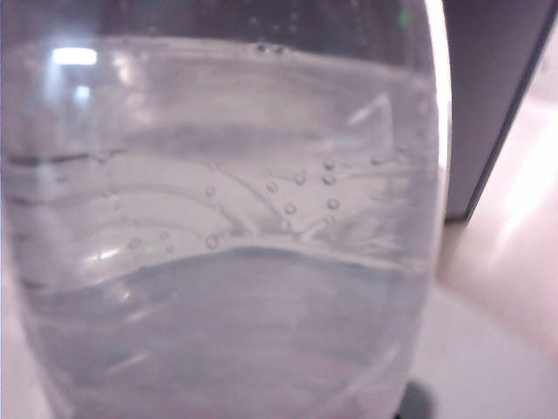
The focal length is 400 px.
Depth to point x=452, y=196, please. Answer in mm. 2335
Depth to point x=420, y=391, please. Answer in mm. 289
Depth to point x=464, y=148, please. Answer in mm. 2160
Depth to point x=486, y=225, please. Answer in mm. 2494
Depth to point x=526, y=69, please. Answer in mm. 2109
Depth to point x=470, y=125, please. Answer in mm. 2086
